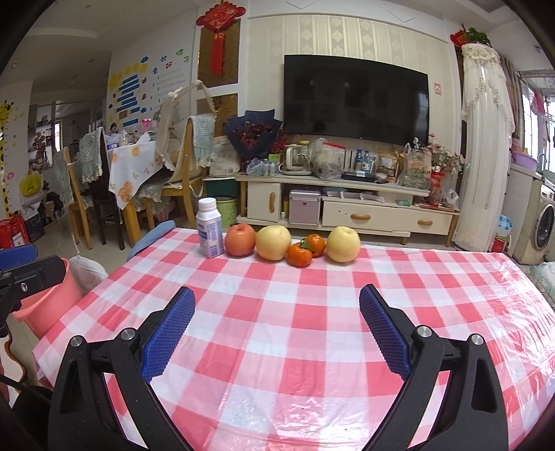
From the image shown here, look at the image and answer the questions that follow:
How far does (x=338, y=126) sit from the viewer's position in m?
1.48

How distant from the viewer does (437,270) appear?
42.1cm

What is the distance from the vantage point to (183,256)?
0.48 meters

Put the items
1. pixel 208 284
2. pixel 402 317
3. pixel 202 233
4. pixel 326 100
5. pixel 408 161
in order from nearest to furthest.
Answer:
1. pixel 402 317
2. pixel 208 284
3. pixel 202 233
4. pixel 408 161
5. pixel 326 100

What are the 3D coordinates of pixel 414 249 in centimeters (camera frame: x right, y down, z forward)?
(38.3, 5.8, 51.7)

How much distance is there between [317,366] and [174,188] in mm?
1477

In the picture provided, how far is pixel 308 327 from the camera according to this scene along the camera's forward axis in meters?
0.30

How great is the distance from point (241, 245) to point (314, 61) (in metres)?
1.63

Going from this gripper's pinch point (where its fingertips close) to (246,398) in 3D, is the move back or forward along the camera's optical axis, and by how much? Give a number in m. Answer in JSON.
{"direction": "forward", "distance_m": 0.062}

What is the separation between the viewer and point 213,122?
153.4cm

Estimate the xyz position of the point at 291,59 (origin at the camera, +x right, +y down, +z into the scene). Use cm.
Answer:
(9.8, -136.1, 131.4)

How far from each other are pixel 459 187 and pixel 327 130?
1280 mm

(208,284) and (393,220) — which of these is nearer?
(208,284)

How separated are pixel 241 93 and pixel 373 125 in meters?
1.11

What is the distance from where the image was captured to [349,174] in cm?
145.2

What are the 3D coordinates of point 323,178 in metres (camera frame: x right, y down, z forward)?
(0.308, -0.353, 1.421)

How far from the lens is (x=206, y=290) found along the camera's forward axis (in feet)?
1.24

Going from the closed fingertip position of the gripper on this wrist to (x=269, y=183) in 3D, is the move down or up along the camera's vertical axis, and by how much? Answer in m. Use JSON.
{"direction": "up", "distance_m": 0.366}

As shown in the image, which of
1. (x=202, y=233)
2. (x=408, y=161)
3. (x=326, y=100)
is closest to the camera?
(x=202, y=233)

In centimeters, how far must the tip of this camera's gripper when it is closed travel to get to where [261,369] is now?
18.0

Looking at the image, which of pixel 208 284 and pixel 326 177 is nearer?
pixel 208 284

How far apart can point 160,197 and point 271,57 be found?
4.787 ft

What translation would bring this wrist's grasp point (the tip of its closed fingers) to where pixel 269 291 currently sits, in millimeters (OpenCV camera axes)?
(-19, 78, 257)

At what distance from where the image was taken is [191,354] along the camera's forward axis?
24.4cm

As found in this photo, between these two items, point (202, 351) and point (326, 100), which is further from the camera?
point (326, 100)

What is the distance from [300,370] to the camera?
232 millimetres

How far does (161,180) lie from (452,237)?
2.41 m
